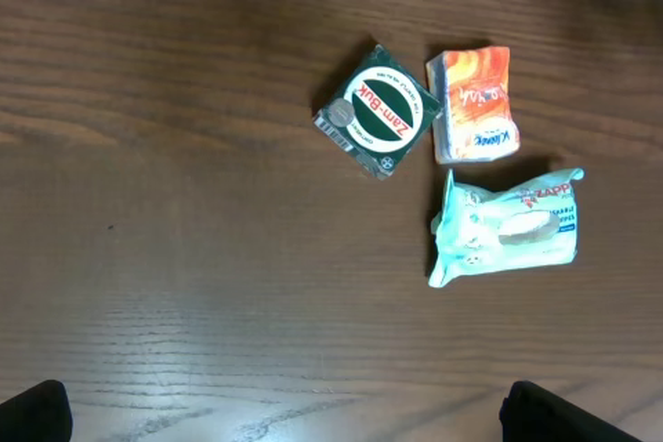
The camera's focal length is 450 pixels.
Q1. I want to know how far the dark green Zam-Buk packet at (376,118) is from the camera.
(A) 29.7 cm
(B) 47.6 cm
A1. (A) 29.7 cm

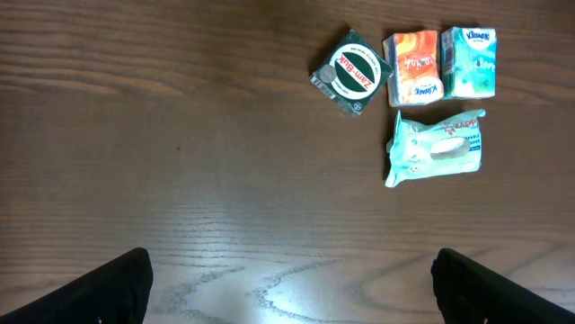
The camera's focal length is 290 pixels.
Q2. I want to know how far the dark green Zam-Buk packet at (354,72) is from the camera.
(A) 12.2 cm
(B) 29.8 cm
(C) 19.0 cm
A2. (B) 29.8 cm

